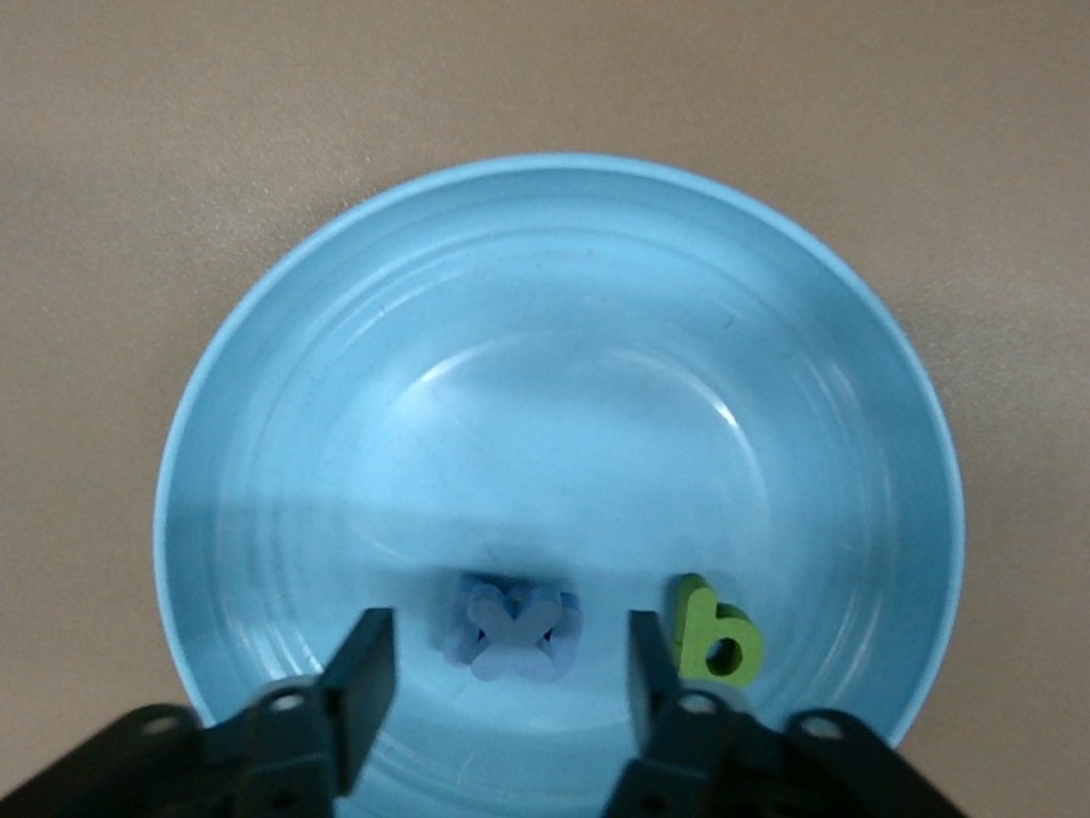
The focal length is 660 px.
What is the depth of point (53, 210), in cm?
16.8
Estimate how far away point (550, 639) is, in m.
0.175
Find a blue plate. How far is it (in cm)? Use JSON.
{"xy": [309, 341], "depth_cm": 16.2}
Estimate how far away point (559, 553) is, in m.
0.183
